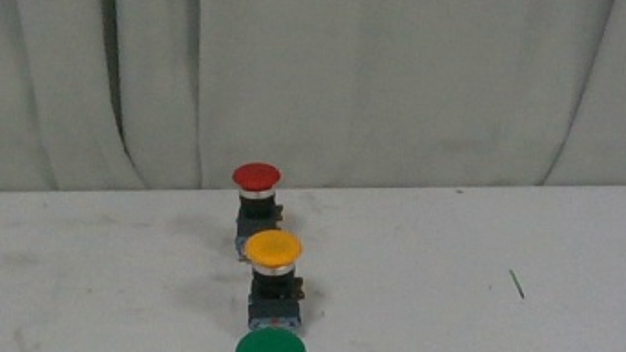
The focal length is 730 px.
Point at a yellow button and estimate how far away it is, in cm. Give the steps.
Location: (271, 248)
Endpoints: (245, 249), (300, 249)
Span in the image = 300 - 245 = 55 px
Real span ~ 3.6 cm
Depth = focal length * real span / span in the image = 730 * 3.6 / 55 = 47.8 cm
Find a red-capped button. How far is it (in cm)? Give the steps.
Location: (254, 176)
Endpoints: (232, 176), (280, 176)
Span in the image = 280 - 232 = 48 px
Real span ~ 3.7 cm
Depth = focal length * real span / span in the image = 730 * 3.7 / 48 = 56.3 cm
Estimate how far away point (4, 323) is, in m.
0.538
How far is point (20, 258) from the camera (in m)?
0.612
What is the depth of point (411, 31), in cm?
60.1
